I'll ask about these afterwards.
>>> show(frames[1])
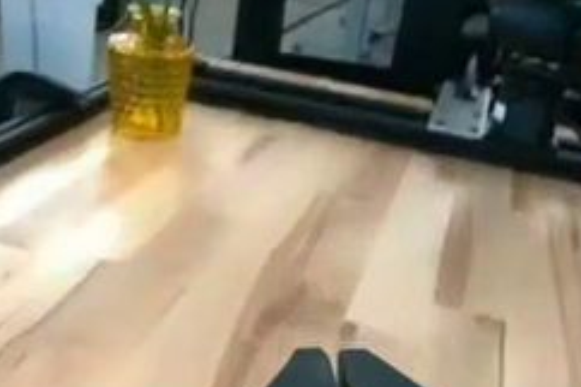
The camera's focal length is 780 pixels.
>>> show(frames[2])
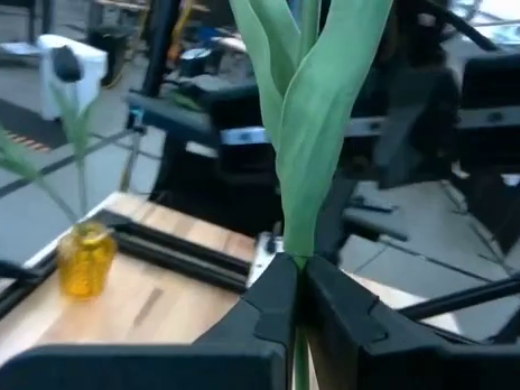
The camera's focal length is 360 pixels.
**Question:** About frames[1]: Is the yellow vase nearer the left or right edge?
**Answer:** left

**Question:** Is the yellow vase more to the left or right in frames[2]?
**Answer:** left

